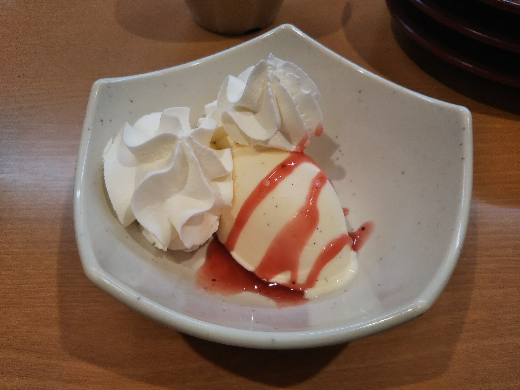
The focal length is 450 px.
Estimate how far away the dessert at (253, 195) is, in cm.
15.6
